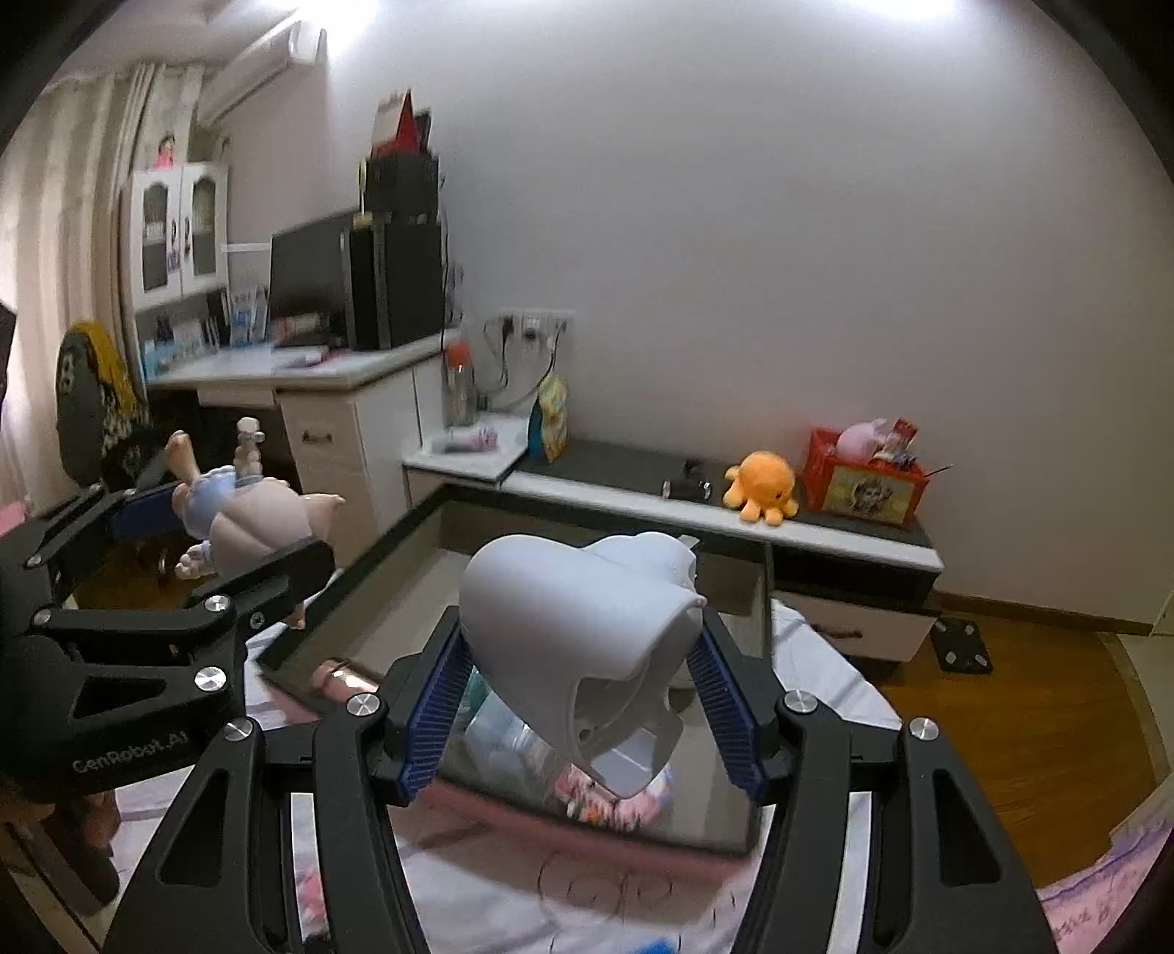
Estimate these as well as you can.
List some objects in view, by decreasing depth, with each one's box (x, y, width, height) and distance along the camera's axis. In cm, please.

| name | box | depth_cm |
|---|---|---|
| clear plastic bottle | [444, 339, 33, 88] | 132.6 |
| black computer monitor | [269, 210, 87, 126] | 121.6 |
| black computer tower | [342, 216, 102, 135] | 100.9 |
| orange octopus plush toy | [723, 451, 75, 75] | 99.4 |
| pink plush toy | [836, 418, 53, 44] | 99.1 |
| red box | [801, 428, 128, 99] | 98.0 |

